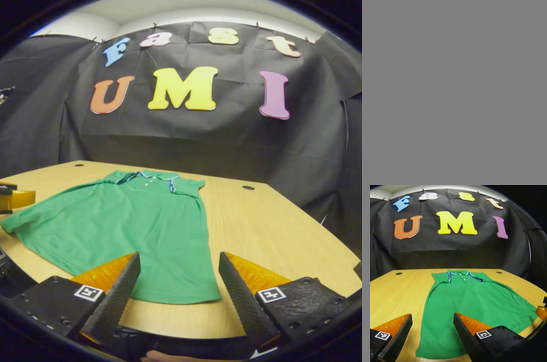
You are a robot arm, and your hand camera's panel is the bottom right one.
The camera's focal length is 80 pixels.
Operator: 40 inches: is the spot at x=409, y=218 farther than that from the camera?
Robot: no
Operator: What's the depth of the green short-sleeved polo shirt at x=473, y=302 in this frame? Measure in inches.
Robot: about 9.7 inches
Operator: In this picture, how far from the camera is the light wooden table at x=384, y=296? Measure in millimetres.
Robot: about 197 millimetres
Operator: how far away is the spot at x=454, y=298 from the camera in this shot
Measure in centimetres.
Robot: about 26.4 centimetres
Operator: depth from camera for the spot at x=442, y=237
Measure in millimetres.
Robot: about 587 millimetres
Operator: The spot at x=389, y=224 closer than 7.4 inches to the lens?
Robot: no
